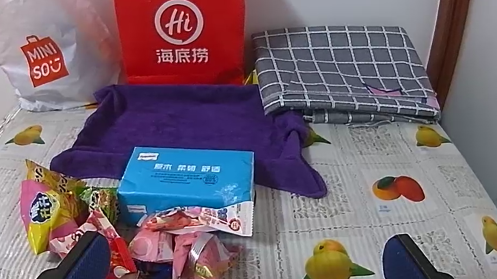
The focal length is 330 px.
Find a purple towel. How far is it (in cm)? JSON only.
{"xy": [133, 115], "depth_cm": 57.8}
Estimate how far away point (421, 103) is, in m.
0.565
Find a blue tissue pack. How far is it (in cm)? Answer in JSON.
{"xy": [160, 179], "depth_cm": 37.3}
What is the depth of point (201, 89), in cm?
59.9
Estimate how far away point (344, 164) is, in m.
0.486
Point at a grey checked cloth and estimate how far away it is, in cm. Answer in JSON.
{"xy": [335, 73], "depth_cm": 60.2}
